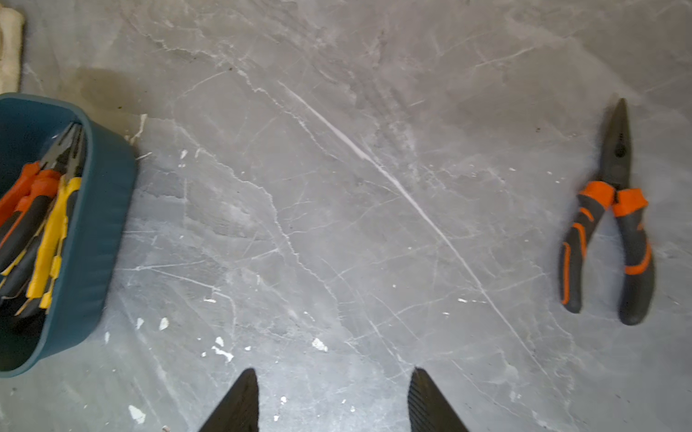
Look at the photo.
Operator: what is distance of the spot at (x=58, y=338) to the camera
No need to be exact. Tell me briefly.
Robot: Looks like 275 mm.
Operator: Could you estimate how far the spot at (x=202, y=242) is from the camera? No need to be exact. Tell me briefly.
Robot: Its depth is about 312 mm.
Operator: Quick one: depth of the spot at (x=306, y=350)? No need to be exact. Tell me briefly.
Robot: Depth: 289 mm.
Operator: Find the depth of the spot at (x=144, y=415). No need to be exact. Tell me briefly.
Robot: It's about 306 mm away.
